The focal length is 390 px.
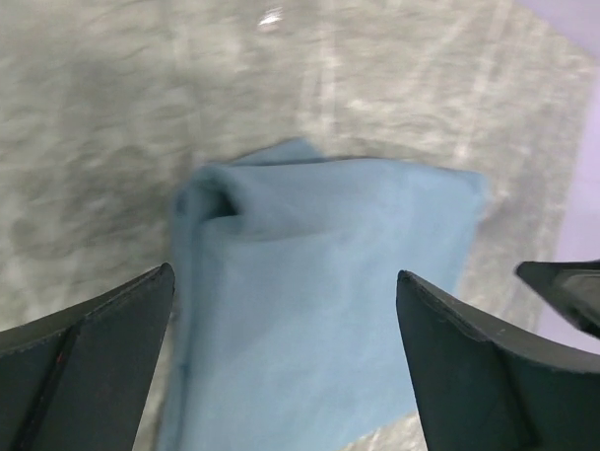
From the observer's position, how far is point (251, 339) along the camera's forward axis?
0.222 m

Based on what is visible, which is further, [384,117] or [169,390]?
[384,117]

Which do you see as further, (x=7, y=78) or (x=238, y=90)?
(x=238, y=90)

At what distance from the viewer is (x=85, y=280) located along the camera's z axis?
7.29 inches

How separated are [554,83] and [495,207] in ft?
0.613

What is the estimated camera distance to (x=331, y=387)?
11.07 inches

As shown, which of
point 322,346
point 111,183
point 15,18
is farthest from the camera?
point 322,346

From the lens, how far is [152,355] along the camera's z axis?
127 mm

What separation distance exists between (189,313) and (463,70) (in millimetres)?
318

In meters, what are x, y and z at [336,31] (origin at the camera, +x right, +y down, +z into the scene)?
(0.023, -0.125, 0.250)

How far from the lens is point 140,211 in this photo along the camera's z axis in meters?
0.195

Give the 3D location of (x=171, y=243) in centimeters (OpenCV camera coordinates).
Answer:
(-7.0, 1.0, 20.9)

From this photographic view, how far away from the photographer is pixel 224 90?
0.210 m

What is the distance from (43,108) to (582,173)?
0.734 metres

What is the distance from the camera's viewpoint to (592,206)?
619mm

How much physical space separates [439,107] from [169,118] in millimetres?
244

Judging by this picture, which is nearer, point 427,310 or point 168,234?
point 427,310

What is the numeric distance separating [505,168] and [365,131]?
255 millimetres

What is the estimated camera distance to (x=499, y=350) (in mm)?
74

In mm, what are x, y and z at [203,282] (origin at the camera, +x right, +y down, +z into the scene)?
(-50, 30, 201)

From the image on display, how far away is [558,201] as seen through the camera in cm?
59.7

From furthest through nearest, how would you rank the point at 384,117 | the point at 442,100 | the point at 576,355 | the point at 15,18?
the point at 442,100
the point at 384,117
the point at 15,18
the point at 576,355

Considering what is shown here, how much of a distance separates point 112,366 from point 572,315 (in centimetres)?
37.8
